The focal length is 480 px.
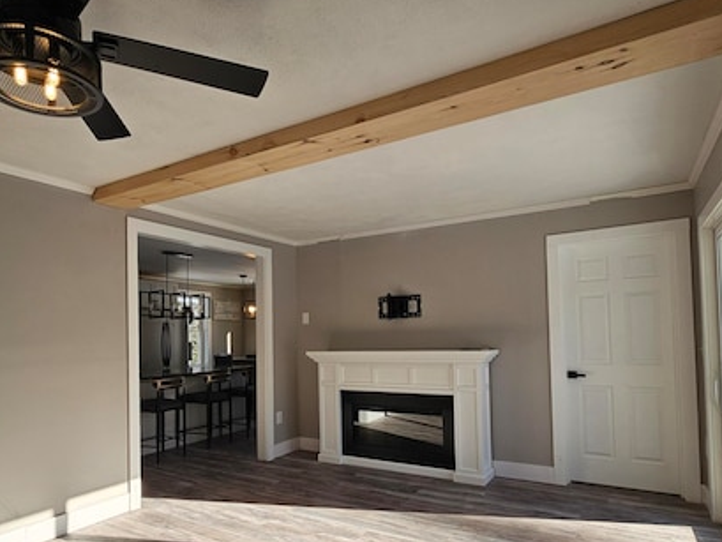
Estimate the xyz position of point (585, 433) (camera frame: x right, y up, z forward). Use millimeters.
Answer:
(1880, -1384, 4028)

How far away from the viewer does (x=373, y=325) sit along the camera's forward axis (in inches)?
196

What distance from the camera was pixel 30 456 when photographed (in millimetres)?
2830

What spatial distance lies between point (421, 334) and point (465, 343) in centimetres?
45

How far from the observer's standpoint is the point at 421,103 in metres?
2.17

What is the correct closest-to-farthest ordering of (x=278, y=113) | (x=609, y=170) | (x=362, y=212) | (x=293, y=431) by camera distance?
(x=278, y=113), (x=609, y=170), (x=362, y=212), (x=293, y=431)

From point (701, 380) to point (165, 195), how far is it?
4012 millimetres

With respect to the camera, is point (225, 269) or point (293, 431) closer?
point (293, 431)

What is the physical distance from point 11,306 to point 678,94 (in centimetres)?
379

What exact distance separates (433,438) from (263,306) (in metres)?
2.20

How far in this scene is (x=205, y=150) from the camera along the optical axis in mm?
2815

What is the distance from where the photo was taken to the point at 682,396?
11.8 feet

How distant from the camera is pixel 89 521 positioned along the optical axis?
3.07m

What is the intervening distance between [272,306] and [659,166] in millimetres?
3531

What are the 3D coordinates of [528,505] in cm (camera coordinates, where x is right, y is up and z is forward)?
(123, -173, 342)

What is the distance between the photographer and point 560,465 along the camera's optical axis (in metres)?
3.92

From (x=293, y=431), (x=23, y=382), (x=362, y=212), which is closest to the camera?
(x=23, y=382)

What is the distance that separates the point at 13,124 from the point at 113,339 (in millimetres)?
1614

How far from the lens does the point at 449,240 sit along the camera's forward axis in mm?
4663

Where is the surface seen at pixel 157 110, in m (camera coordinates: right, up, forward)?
(-0.96, 0.74, 2.33)

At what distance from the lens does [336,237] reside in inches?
207

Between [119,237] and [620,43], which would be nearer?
[620,43]
